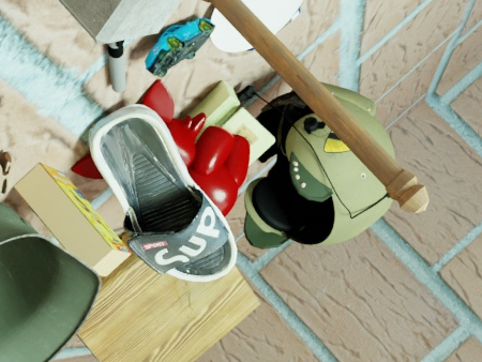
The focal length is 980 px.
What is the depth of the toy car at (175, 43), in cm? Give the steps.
Edge pixels: (145, 65), (212, 22)
Real size across the view ~ 8.4 cm
Size in the image = sqrt((212 - 145)**2 + (65 - 22)**2) = 80 px
Depth = focal length * real size / size in the image = 980 * 8.4 / 80 = 102.9 cm
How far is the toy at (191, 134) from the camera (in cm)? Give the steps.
Edge pixels: (73, 164), (234, 206)
Real size across the view ~ 20.3 cm
Size in the image = sqrt((234 - 73)**2 + (206 - 164)**2) = 166 px
Depth = focal length * real size / size in the image = 980 * 20.3 / 166 = 119.8 cm
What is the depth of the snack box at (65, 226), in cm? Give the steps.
Edge pixels: (28, 171), (115, 270)
Real size across the view ~ 14.6 cm
Size in the image = sqrt((115 - 28)**2 + (270 - 171)**2) = 132 px
Depth = focal length * real size / size in the image = 980 * 14.6 / 132 = 108.4 cm
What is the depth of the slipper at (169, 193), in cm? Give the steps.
Edge pixels: (106, 114), (212, 281)
Real size across the view ~ 22.8 cm
Size in the image = sqrt((212 - 106)**2 + (281 - 114)**2) = 198 px
Depth = focal length * real size / size in the image = 980 * 22.8 / 198 = 112.8 cm
